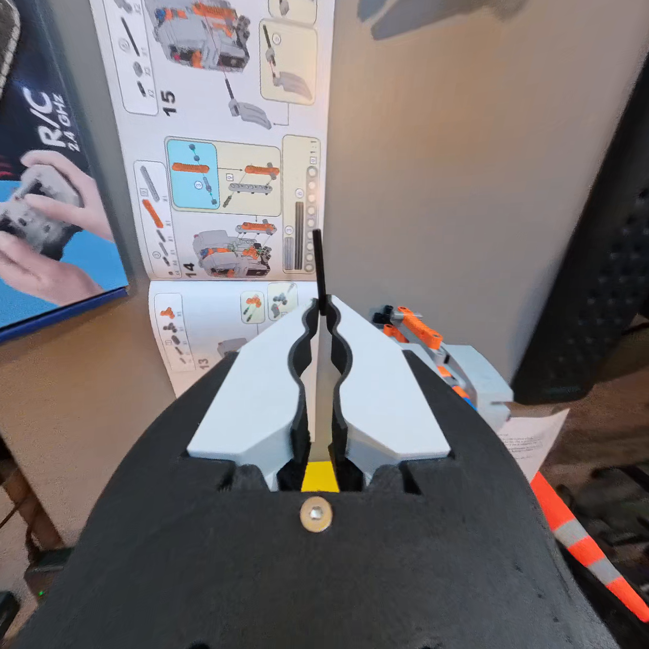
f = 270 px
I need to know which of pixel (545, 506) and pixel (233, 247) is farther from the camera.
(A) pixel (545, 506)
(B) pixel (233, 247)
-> A
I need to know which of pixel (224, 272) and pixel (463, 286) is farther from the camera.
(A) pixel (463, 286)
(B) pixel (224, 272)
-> A
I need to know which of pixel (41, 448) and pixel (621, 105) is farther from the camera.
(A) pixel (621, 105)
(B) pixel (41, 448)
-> B
